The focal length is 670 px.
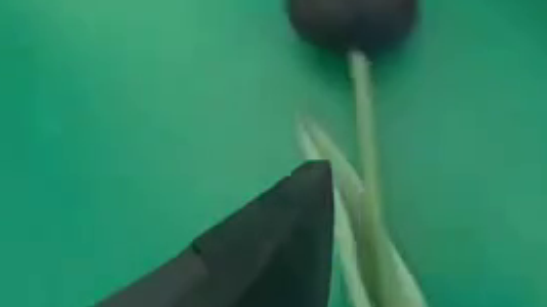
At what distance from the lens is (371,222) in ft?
0.577

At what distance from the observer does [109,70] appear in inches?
7.99

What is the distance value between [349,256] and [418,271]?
2.0 cm

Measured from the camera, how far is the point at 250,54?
0.649 feet

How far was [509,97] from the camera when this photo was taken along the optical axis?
184 millimetres

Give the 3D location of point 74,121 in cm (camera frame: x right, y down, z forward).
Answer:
(-5.5, -1.0, 20.0)

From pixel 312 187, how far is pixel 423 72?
0.347ft

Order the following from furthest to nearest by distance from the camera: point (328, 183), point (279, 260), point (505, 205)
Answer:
point (505, 205)
point (328, 183)
point (279, 260)

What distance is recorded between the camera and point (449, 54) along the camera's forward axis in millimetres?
190

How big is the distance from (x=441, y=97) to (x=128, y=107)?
9.0cm

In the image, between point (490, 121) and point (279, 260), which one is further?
point (490, 121)

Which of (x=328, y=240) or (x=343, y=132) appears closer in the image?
(x=328, y=240)

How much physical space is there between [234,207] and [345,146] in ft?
0.113

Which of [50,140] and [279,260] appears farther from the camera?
[50,140]

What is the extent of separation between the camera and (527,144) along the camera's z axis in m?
0.180

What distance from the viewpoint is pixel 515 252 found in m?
0.174

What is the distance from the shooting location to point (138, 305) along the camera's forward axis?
0.067 m

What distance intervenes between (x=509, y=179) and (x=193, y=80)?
9.4 centimetres

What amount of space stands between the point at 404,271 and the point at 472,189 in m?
0.030

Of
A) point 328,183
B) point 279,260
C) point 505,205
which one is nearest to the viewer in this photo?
point 279,260

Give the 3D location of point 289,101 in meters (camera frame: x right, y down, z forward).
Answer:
(0.005, -0.015, 0.193)

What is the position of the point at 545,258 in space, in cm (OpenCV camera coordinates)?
(7.3, 2.9, 17.2)

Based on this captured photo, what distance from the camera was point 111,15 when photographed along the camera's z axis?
20.7 centimetres
